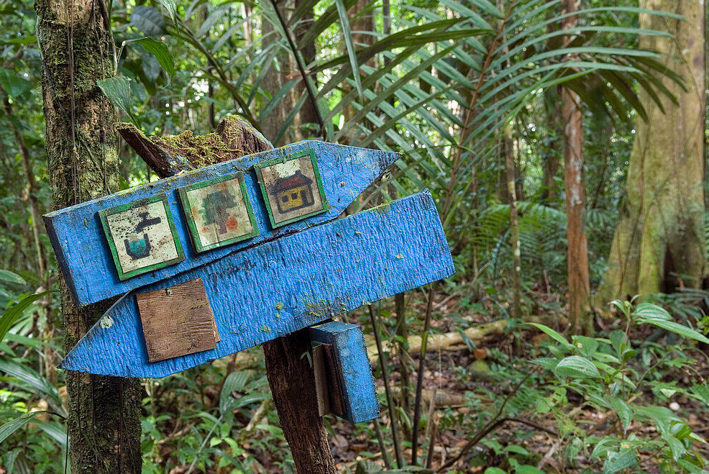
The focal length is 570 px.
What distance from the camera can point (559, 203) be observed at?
546 cm

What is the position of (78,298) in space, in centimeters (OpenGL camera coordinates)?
(-38, -9, -79)

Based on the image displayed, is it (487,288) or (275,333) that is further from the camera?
(487,288)

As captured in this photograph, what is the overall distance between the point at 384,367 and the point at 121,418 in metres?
0.85

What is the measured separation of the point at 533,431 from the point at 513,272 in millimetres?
1572

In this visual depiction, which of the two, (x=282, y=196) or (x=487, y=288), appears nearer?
(x=282, y=196)

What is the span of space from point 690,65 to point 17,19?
4446 mm

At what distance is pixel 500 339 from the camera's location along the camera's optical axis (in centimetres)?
421

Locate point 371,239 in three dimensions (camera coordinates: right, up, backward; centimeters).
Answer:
(3, 0, -95)

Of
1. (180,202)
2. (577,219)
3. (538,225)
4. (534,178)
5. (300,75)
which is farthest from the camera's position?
(534,178)

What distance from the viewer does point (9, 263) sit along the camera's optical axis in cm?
378

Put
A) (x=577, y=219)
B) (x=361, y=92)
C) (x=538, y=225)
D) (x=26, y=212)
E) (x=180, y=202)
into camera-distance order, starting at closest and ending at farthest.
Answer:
(x=180, y=202)
(x=361, y=92)
(x=26, y=212)
(x=577, y=219)
(x=538, y=225)

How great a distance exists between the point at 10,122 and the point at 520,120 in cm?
415

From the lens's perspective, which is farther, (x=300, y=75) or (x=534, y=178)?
(x=534, y=178)

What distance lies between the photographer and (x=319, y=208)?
92cm

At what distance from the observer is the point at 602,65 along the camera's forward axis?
4.90 feet

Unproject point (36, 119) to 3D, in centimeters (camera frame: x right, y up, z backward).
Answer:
(-217, 80, -387)

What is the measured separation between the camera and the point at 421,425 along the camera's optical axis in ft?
8.72

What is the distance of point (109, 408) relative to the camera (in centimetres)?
107

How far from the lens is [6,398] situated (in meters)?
2.26

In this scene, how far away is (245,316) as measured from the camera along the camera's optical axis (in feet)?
2.92

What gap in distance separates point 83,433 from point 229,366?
166cm

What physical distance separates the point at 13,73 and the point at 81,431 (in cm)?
147
